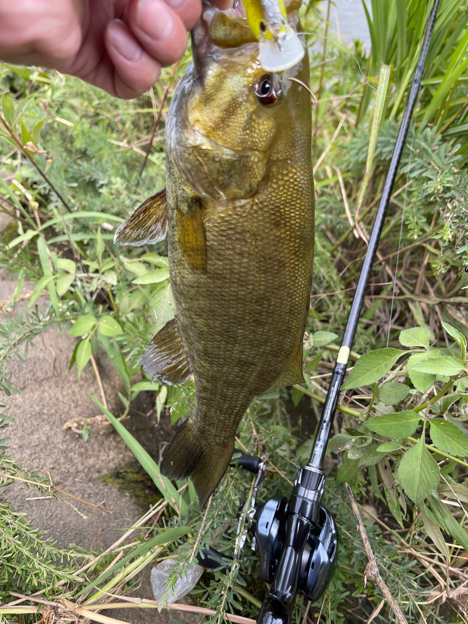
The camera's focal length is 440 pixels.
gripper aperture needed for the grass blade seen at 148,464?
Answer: 1.1 cm.
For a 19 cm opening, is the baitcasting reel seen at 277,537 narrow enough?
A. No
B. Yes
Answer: B
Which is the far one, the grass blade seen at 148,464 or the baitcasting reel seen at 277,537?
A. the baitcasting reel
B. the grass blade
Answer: B
